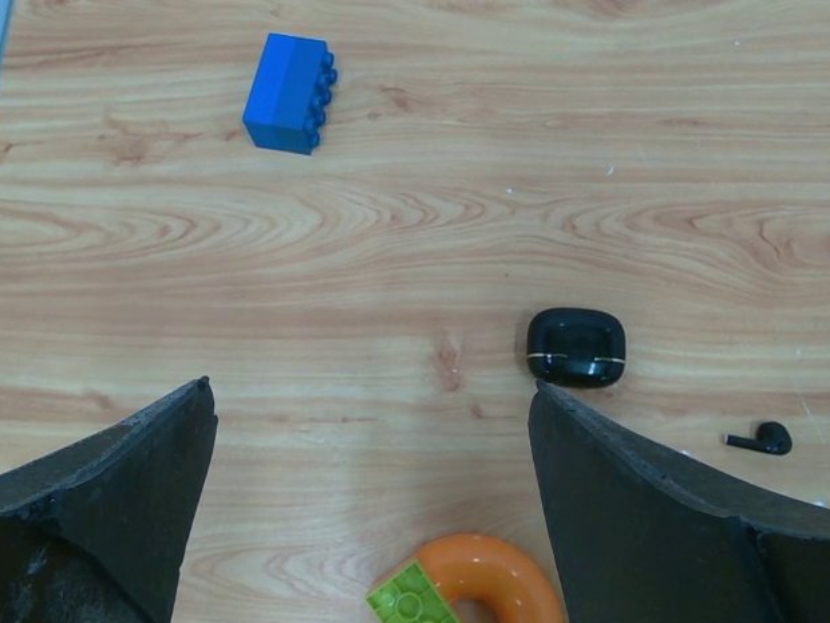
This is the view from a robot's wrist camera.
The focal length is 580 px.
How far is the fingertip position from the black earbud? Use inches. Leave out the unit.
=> 11
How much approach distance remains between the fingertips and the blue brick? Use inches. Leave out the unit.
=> 10
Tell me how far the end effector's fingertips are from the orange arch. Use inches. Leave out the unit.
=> 8
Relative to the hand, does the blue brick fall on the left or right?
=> left
